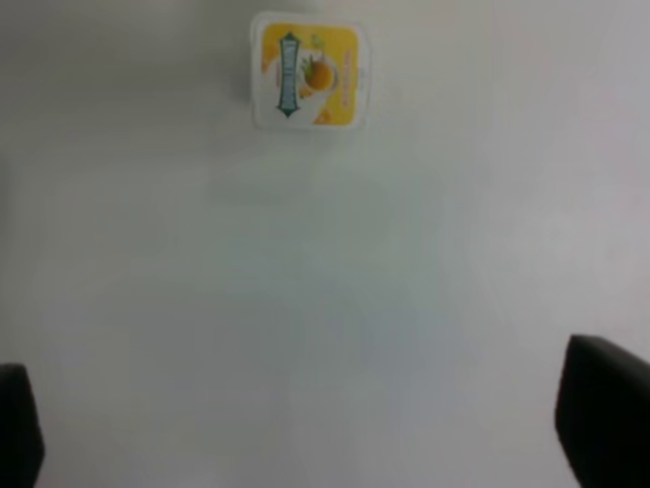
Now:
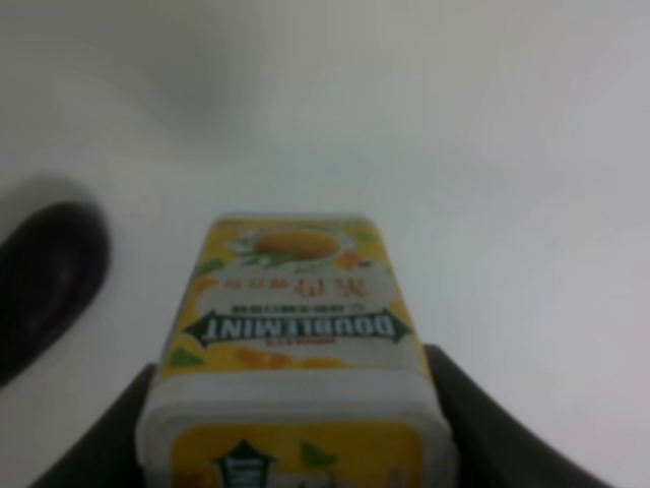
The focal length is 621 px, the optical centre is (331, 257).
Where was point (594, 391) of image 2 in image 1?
[473, 226]
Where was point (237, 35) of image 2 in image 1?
out of view
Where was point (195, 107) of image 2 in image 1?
[51, 25]
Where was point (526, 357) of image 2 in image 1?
[404, 205]
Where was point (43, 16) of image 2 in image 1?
out of view
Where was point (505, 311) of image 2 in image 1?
[374, 165]
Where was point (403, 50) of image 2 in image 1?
out of view
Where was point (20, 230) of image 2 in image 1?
out of view
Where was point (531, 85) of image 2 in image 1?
out of view
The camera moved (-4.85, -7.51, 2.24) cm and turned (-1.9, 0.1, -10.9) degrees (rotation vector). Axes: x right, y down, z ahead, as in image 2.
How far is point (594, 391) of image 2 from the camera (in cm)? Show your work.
Same point in image 1: (473, 226)
Lens distortion: small
Without the rotation = (473, 226) rotated by (1.9, -0.1, 10.9) degrees = (477, 233)
Disparity in y = 233 - 391 = -158 px
Pixels from centre = 233 - 257 = -24 px
Depth = (focal length * move down - pixels from centre * move ahead) / disparity = (621 * (-7.51) - (-24) * 2.24) / (-158) = (-4663.71 - (-53.76)) / (-158) = -4609.95 / (-158) = 29.2 cm
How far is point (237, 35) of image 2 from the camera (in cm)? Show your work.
Same point in image 1: out of view, so can't triangulate
Depth by eye ≈ 25.1 cm
